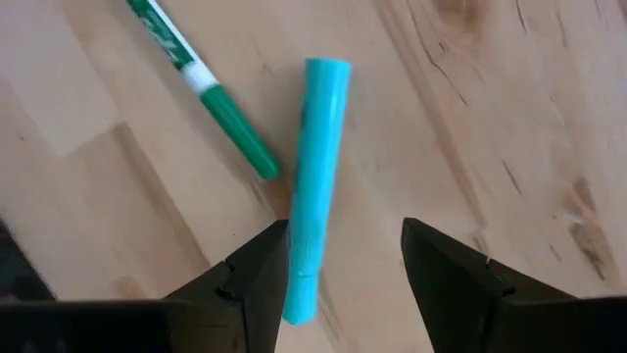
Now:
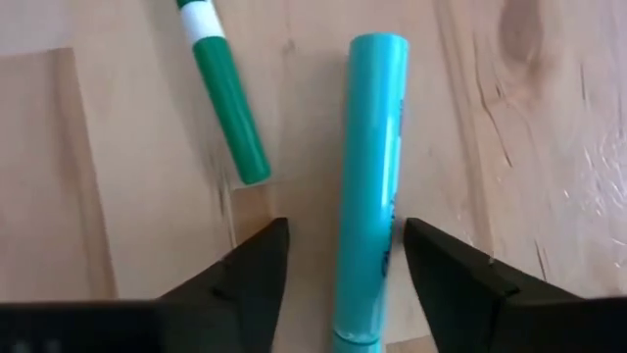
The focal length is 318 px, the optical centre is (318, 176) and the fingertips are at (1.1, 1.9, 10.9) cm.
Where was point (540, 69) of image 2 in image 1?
[476, 13]
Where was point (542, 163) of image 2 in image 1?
[496, 95]
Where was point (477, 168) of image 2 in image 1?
[438, 115]
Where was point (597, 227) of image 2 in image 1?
[557, 133]
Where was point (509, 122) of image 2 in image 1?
[457, 68]
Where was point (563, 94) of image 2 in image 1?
[503, 29]
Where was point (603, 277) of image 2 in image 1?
[569, 173]
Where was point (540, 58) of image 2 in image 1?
[474, 3]
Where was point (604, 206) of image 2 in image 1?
[561, 114]
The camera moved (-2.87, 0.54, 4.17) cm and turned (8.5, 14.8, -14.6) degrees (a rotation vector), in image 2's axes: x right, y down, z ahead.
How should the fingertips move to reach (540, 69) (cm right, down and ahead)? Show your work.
Match in image 1: (476, 13)
Lens distortion: small
With the camera's turn undone = (476, 13) rotated by (-8.5, -14.8, 14.6) degrees = (403, 109)
Parallax in x = 403 - 540 = -137 px
Pixels from centre = 403 - 318 = 85 px
Depth = (focal length * move right - pixels from centre * move ahead) / parallax = (318 * (-2.87) - 85 * 4.17) / (-137) = (-912.66 - 354.45) / (-137) = -1267.11 / (-137) = 9.2 cm
Right of the camera = (x - centre x) * depth / focal length = (540 - 318) * 9.2 / 318 = 6.4 cm
Down from the camera = (y - centre y) * depth / focal length = (69 - 176) * 9.2 / 318 = -3.1 cm
Offset = (right, down, depth) - fingertips = (6.4, -3.1, 9.2) - (1.1, 1.9, 10.9) = (5.3, -5.0, -1.7) cm
Would the fingertips close on that exact spot? no
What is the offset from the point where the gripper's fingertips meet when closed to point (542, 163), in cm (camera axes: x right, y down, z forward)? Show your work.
Match in image 1: (496, 95)
Lens distortion: small
With the camera's turn undone = (496, 95) rotated by (-8.5, -14.8, 14.6) degrees = (405, 181)
Parallax in x = 405 - 542 = -137 px
Pixels from centre = 405 - 318 = 87 px
Depth = (focal length * move right - pixels from centre * move ahead) / parallax = (318 * (-2.87) - 87 * 4.17) / (-137) = (-912.66 - 362.79) / (-137) = -1275.45 / (-137) = 9.3 cm
Right of the camera = (x - centre x) * depth / focal length = (542 - 318) * 9.3 / 318 = 6.6 cm
Down from the camera = (y - centre y) * depth / focal length = (163 - 176) * 9.3 / 318 = -0.4 cm
Offset = (right, down, depth) - fingertips = (6.6, -0.4, 9.3) - (1.1, 1.9, 10.9) = (5.5, -2.3, -1.6) cm
Would the fingertips close on that exact spot? no
